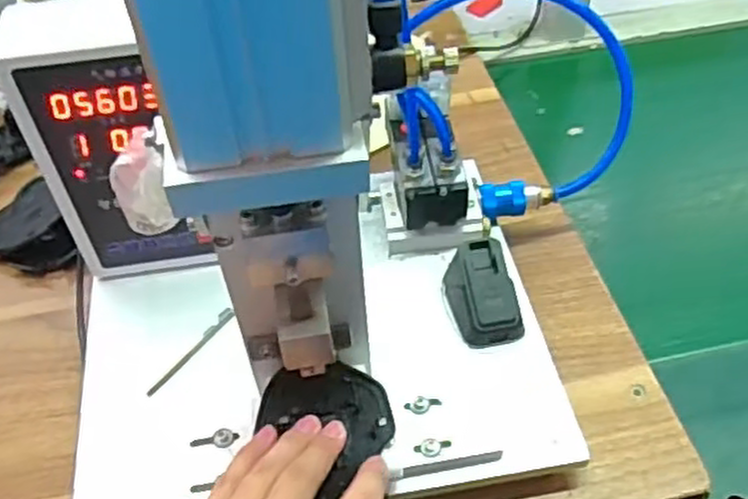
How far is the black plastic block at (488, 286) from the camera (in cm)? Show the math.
Endpoints: (463, 246), (500, 345)
True span ≈ 6.9 cm
Span in pixels = √((500 − 463)² + (345 − 246)²) = 106 px
Focal length ≈ 760 px
Depth = focal length × true span ÷ span in pixels = 760 × 6.9 ÷ 106 = 49.5 cm
